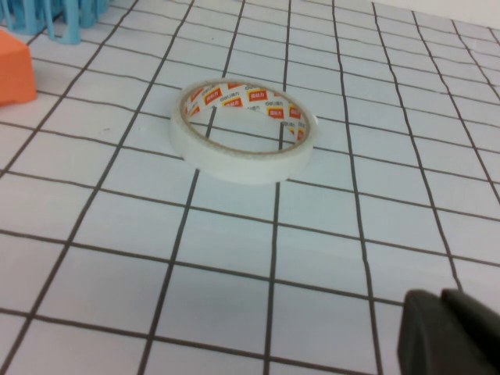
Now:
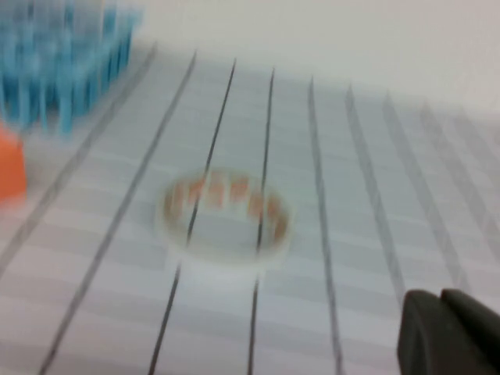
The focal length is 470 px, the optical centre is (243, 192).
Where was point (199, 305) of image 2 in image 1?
[219, 208]
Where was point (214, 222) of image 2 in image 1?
[232, 132]
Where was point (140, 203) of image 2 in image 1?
[154, 113]
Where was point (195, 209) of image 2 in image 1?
[212, 120]
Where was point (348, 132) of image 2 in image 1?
[372, 50]
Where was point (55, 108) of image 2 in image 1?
[63, 20]
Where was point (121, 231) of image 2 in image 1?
[135, 138]
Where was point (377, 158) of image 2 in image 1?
[403, 76]
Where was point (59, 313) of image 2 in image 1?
[75, 212]
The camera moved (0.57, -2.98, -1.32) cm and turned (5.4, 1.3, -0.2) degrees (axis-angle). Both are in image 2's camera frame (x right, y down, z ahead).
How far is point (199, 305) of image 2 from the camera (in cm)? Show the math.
Match in image 1: (219, 208)
Lens distortion: small
Without the rotation = (219, 208) rotated by (-5.4, -1.3, 0.2) degrees = (208, 253)
Disparity in y = 253 - 305 = -52 px
Pixels from centre = 253 - 192 = 61 px
Depth = (focal length * move down - pixels from centre * move ahead) / disparity = (470 * (-2.98) - 61 * (-1.32)) / (-52) = (-1400.6 - (-80.52)) / (-52) = -1320.08 / (-52) = 25.4 cm
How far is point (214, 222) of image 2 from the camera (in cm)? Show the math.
Match in image 1: (232, 132)
Lens distortion: small
Without the rotation = (232, 132) rotated by (-5.4, -1.3, 0.2) degrees = (222, 177)
Disparity in y = 177 - 222 = -45 px
Pixels from centre = 177 - 192 = -15 px
Depth = (focal length * move down - pixels from centre * move ahead) / disparity = (470 * (-2.98) - (-15) * (-1.32)) / (-45) = (-1400.6 - 19.8) / (-45) = -1420.4 / (-45) = 31.6 cm
